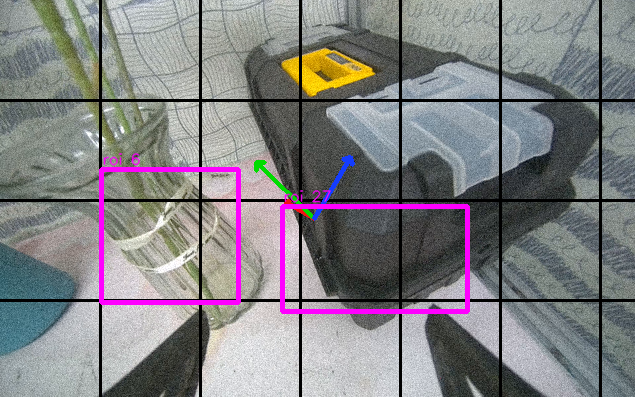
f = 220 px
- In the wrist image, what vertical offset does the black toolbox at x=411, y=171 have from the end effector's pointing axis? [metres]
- up 0.05 m
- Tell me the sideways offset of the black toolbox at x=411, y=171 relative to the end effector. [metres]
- right 0.05 m
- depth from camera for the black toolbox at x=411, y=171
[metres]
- 0.12 m
